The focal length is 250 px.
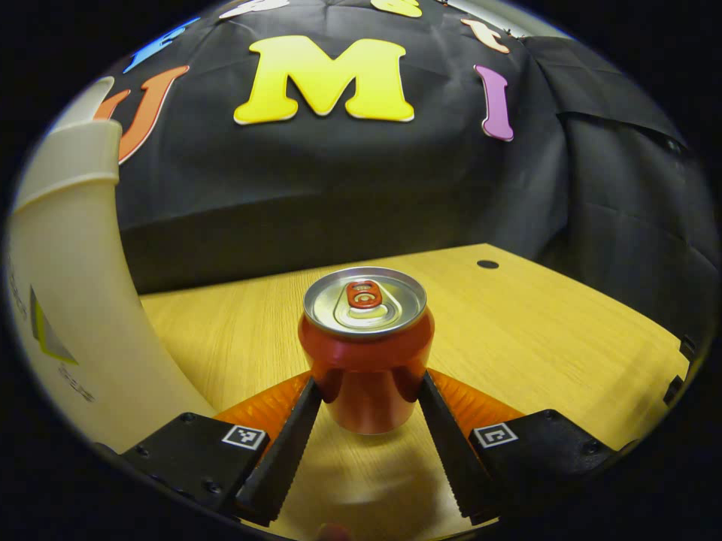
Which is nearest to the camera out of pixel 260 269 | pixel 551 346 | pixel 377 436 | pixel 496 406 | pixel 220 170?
pixel 496 406

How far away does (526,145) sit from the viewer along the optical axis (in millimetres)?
483

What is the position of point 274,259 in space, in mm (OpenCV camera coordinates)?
(-170, -25, 454)

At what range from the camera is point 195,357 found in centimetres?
25.2

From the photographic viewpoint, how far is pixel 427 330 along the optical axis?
9.4 centimetres

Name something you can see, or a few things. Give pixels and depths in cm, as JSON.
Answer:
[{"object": "wooden desktop", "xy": [532, 330], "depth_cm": 26.5}, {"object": "upright pop can", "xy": [365, 349], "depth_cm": 8.4}]

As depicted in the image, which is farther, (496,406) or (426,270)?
(426,270)

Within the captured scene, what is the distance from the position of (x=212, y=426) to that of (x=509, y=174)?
745mm

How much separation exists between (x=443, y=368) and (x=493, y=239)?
517mm

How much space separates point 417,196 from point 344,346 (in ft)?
1.501

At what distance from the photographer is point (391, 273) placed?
111 millimetres

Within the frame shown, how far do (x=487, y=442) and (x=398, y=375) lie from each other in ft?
0.162

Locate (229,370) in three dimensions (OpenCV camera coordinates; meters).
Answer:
(-0.160, 0.134, 0.236)

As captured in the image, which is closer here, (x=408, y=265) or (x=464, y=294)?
(x=464, y=294)

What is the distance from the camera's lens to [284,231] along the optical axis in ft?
1.412

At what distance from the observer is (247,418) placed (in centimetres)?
8.1

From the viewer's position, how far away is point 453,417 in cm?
8.0

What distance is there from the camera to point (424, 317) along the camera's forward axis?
0.096 meters
